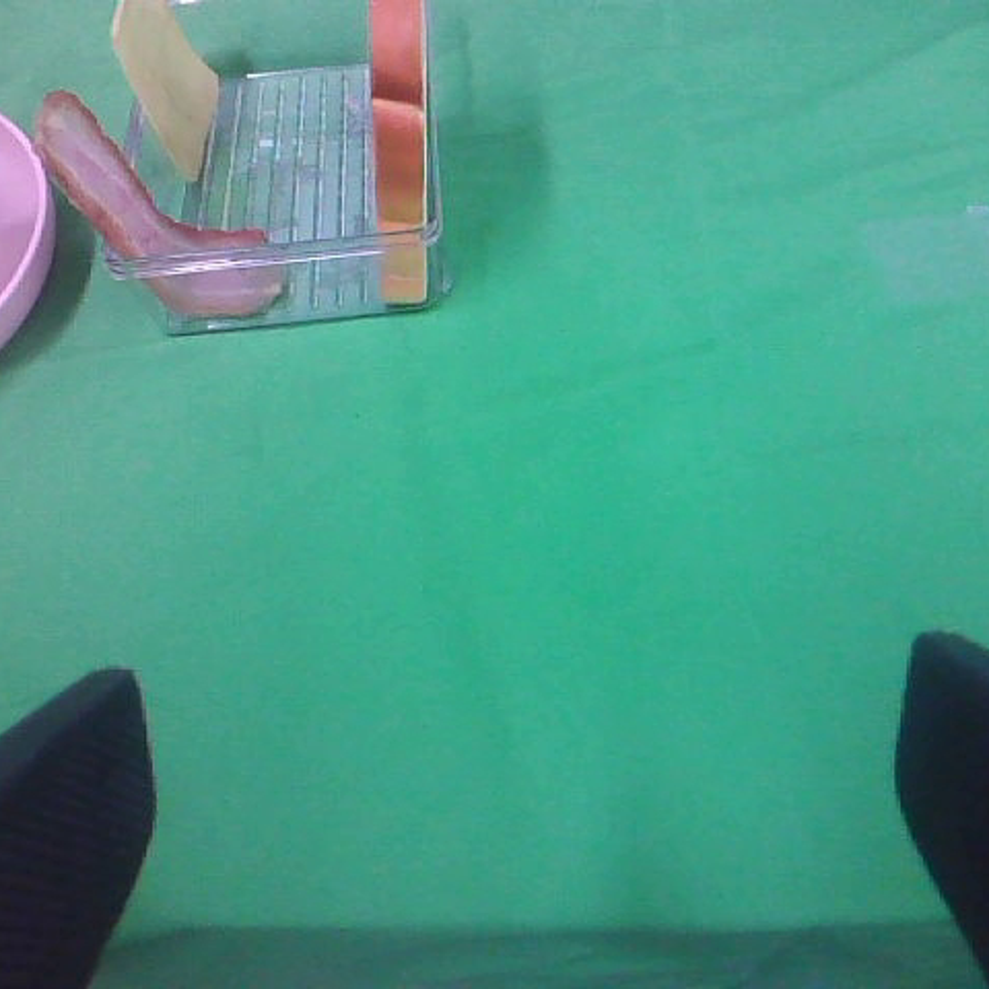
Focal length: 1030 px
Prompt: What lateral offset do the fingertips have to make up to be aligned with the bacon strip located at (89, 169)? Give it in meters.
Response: From here, 0.149 m to the left.

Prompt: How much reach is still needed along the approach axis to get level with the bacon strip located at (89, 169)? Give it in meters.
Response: Looks like 0.304 m.

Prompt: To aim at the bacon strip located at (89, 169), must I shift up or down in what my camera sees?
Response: Move the hand up.

